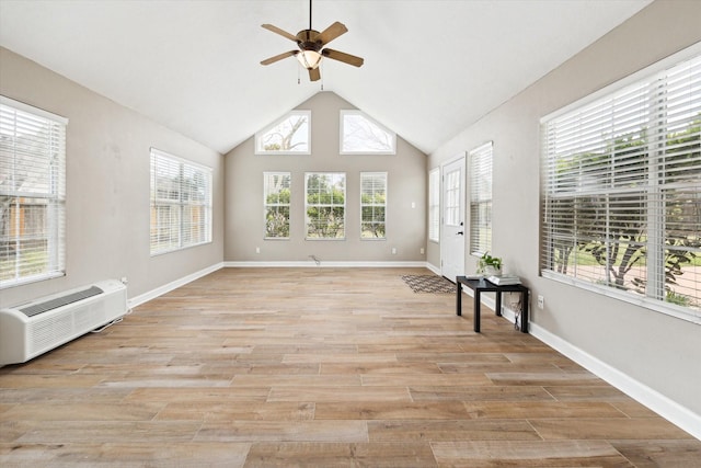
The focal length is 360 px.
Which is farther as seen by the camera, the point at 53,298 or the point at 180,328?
the point at 180,328

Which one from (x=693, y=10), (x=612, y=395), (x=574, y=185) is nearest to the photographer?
(x=693, y=10)

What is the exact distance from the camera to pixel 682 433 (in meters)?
1.85

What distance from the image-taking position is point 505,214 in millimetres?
3990

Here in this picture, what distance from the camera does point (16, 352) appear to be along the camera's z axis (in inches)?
102

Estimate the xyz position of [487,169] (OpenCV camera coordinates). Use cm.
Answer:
(174, -82, 453)

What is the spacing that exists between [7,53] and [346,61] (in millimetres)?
2736

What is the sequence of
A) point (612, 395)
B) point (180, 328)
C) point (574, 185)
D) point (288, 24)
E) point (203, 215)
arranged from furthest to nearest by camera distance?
point (203, 215) > point (288, 24) > point (180, 328) > point (574, 185) > point (612, 395)

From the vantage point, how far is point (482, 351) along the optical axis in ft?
9.74

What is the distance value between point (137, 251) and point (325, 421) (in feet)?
12.1

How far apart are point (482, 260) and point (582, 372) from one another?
1.53 m

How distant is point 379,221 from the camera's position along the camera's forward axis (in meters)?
7.86

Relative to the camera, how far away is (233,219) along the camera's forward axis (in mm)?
7758

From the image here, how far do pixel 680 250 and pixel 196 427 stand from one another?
280 cm

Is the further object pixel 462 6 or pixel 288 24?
pixel 288 24

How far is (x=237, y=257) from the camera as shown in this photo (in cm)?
778

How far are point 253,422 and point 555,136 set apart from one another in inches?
126

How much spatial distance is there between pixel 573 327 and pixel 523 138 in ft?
6.09

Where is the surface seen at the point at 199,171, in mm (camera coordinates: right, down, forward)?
(-2719, -1127, 6457)

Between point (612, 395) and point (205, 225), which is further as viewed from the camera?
point (205, 225)

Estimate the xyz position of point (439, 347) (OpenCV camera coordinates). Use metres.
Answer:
(0.76, 0.97, 3.04)

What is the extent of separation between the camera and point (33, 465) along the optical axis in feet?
5.30

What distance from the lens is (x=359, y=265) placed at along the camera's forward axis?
781 centimetres
